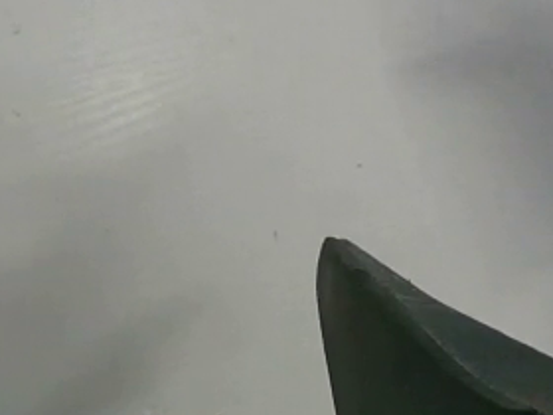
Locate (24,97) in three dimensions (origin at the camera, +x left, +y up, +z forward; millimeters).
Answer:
(73, 32, 215)

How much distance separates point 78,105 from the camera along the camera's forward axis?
22.5cm

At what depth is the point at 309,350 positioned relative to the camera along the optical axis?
266 mm

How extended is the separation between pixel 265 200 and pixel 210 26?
0.062 metres

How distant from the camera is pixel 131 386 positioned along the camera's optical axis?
224mm

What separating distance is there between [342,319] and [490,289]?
20.6 centimetres

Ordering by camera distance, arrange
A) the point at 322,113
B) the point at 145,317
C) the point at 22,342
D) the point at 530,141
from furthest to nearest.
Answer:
the point at 530,141 → the point at 322,113 → the point at 145,317 → the point at 22,342

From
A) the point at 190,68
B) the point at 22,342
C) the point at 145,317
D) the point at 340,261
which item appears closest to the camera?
the point at 340,261

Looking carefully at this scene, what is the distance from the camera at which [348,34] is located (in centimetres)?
30.0

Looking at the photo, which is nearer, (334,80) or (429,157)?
(334,80)

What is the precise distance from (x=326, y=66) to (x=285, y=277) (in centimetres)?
8.2

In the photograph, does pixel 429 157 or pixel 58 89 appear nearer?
pixel 58 89

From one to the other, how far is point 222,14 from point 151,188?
0.228 ft

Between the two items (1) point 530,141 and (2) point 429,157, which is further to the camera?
(1) point 530,141

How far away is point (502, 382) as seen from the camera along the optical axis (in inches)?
3.35

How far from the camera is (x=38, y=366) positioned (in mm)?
207

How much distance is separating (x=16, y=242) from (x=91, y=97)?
0.050m

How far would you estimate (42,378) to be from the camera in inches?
8.18

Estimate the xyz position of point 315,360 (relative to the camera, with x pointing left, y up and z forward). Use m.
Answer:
(-0.012, -0.051, 0.267)

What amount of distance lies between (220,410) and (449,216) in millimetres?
129

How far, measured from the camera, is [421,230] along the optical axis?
30.8 cm

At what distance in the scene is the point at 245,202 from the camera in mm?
259

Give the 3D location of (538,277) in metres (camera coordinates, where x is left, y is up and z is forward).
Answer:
(-0.109, -0.029, 0.347)
